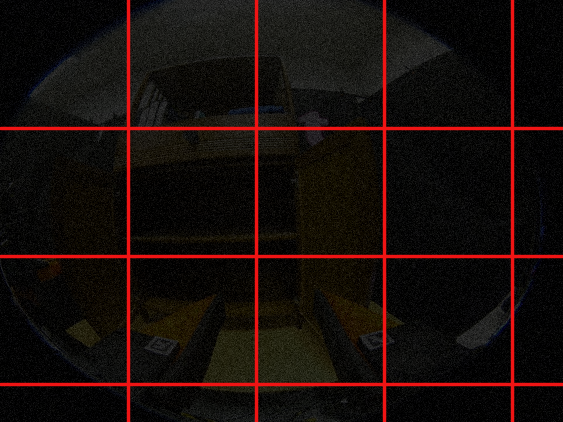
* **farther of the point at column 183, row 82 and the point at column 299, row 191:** The point at column 183, row 82.
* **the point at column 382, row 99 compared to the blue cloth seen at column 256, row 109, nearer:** The blue cloth seen at column 256, row 109.
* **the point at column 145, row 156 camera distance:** 0.395 m.
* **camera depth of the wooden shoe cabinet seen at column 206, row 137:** 0.438 m.
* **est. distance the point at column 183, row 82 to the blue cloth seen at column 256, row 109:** 0.477 m.
